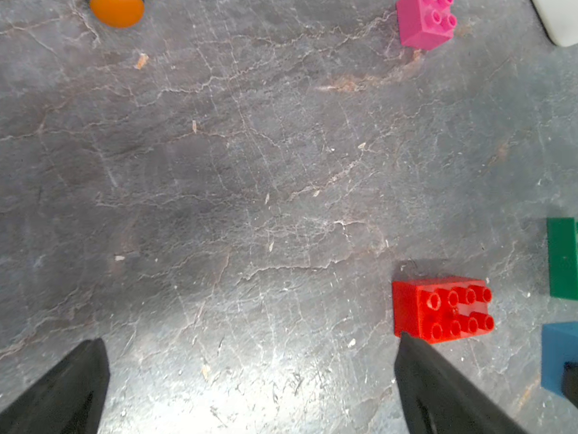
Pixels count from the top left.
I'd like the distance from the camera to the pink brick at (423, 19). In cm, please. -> 21.9 centimetres.
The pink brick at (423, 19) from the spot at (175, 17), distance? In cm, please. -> 16.8 centimetres.
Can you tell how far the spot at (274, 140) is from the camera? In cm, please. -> 17.8 centimetres.
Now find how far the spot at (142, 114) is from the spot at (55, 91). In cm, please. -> 3.8 centimetres.
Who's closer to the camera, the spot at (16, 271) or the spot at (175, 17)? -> The spot at (16, 271).
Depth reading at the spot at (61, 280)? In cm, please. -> 12.4 centimetres.
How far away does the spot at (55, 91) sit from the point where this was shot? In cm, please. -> 12.3 centimetres.
